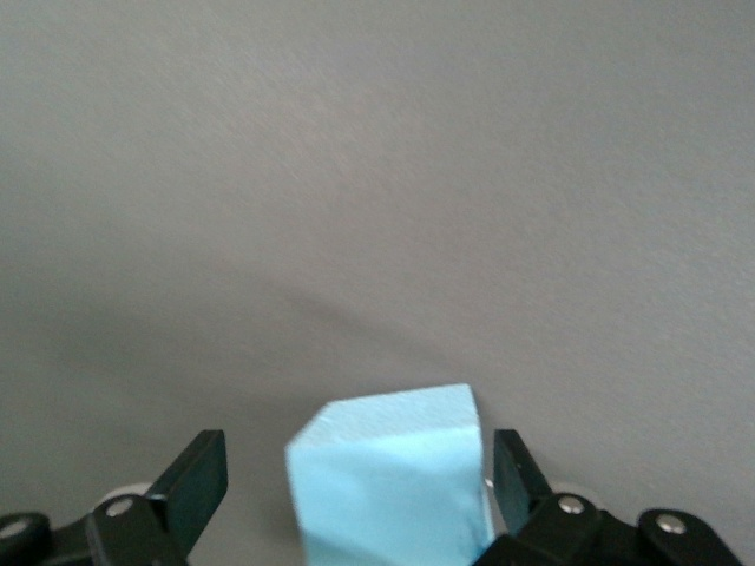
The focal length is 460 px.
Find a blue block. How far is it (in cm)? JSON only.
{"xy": [386, 466], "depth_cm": 14.9}
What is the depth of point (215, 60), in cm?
21.0
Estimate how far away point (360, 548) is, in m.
0.152
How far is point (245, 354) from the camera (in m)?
0.206
